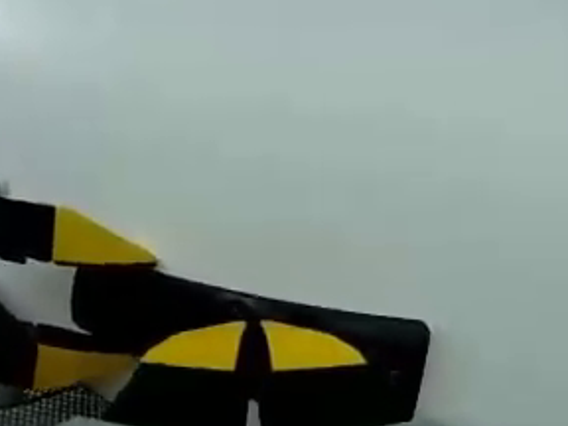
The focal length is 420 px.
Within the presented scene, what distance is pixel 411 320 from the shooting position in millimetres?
126

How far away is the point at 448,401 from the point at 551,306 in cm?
4.6

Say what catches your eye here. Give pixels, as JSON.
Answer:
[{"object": "remote", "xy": [377, 355]}]

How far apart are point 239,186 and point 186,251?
1.41 inches

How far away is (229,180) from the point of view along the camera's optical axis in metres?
0.167

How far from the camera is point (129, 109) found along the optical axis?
195 millimetres

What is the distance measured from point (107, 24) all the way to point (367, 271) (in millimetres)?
202

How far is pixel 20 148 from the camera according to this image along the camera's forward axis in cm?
23.0

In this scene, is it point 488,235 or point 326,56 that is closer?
point 488,235

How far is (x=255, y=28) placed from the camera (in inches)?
6.81

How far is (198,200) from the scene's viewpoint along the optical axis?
0.564 ft

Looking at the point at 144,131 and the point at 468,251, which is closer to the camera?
the point at 468,251

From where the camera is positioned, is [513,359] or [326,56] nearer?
[513,359]

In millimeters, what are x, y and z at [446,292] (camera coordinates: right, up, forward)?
(54, -28, 131)

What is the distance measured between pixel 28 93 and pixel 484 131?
27.1 centimetres

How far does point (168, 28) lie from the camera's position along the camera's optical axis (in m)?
0.193

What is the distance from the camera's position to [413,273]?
13.6 centimetres

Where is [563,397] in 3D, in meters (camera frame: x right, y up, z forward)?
(0.095, -0.068, 0.109)
